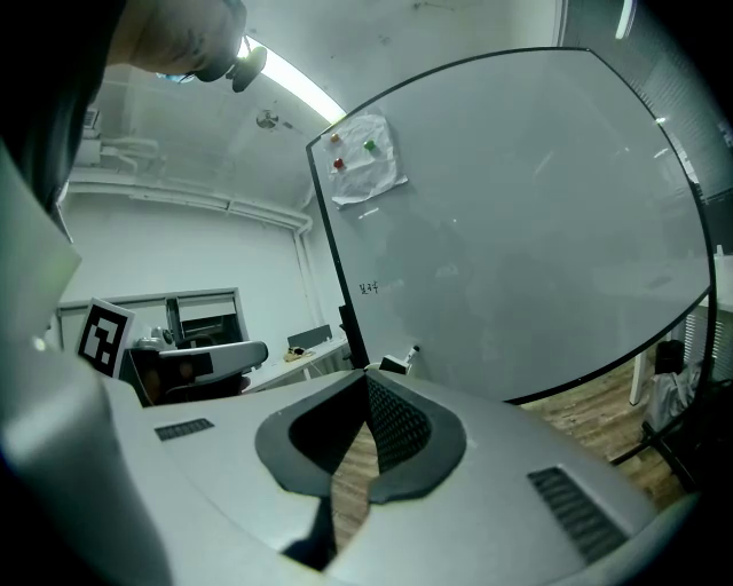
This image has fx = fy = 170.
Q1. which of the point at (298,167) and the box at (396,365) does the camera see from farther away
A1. The point at (298,167).

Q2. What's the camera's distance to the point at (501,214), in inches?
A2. 10.8 inches.

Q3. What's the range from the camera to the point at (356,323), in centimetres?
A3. 43.8 centimetres.

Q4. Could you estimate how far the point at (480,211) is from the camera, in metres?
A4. 0.291 metres.

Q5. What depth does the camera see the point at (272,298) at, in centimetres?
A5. 229.2 centimetres.

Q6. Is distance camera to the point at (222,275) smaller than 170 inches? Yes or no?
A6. Yes.

